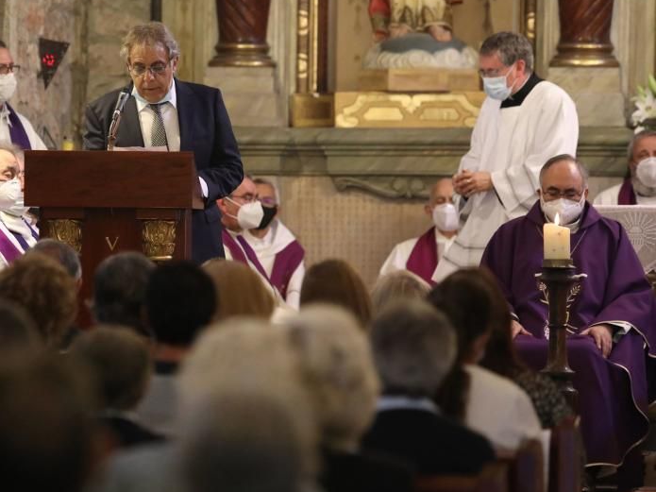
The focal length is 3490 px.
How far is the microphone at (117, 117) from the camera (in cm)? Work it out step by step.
Edge pixels: (126, 88), (108, 150)
Actual span parallel to the image plane ≈ 24.8 cm
Span in pixels = √((126 − 108)² + (150 − 88)²) = 65 px
Depth = focal length × actual span / span in pixels = 3490 × 24.8 / 65 = 1331.6 cm
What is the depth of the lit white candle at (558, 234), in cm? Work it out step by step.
Edge pixels: (557, 213), (557, 261)
Actual span parallel to the image plane ≈ 17.1 cm
Span in pixels = 261 − 213 = 48 px
Depth = focal length × actual span / span in pixels = 3490 × 17.1 / 48 = 1243.3 cm
